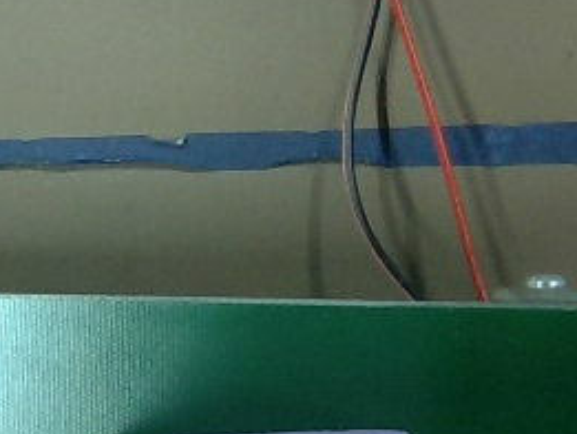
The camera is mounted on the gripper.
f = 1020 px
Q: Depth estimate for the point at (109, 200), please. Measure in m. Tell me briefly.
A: That's 0.278 meters.
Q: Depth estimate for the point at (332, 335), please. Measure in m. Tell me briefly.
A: That's 0.190 meters.
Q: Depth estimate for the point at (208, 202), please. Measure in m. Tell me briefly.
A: That's 0.272 meters.
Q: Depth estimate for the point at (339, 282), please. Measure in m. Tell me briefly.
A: That's 0.264 meters.
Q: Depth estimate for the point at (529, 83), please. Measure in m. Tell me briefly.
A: That's 0.260 meters.
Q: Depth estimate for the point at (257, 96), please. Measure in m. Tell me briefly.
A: That's 0.273 meters.
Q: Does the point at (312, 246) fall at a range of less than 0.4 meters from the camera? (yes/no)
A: Yes
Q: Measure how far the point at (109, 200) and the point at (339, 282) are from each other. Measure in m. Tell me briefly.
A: My estimate is 0.067 meters.
